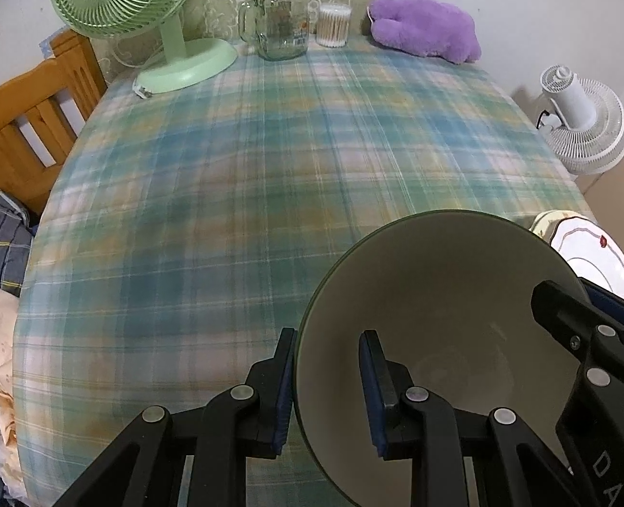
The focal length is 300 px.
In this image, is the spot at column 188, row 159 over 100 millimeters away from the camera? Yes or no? yes
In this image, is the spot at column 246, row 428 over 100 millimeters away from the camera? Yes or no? no
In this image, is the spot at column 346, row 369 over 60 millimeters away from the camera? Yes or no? yes
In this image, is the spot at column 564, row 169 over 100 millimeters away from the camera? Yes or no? yes
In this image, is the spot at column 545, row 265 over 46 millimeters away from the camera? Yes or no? yes
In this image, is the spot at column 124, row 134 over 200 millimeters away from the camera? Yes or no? yes
